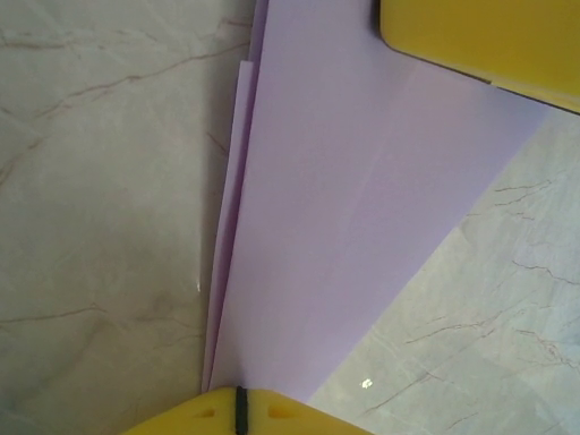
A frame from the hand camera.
In this image, how far are the gripper's fingertips from the paper located at <358, 199>? No need to be exact.
5 cm away.

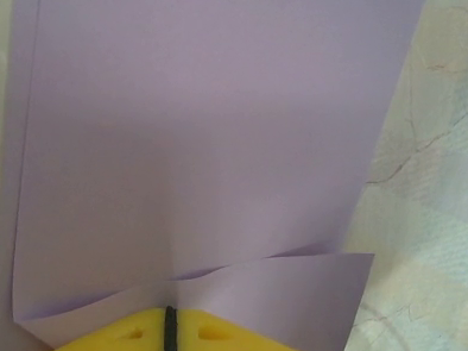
In this image, how far are the gripper's fingertips from the paper located at <209, 86>? No need to be exact.
5 cm away.

